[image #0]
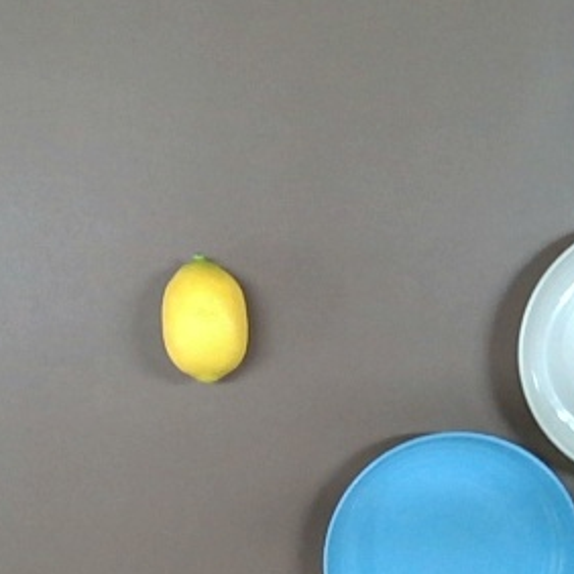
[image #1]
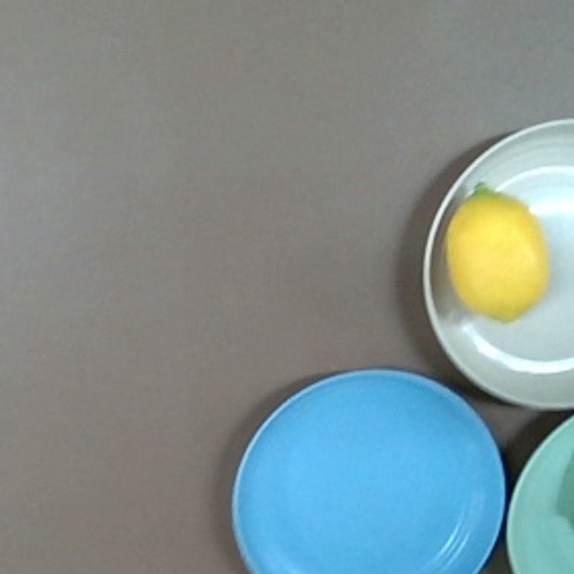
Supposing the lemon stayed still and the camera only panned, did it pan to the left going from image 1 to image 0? no
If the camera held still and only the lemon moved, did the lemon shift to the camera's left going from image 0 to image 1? no
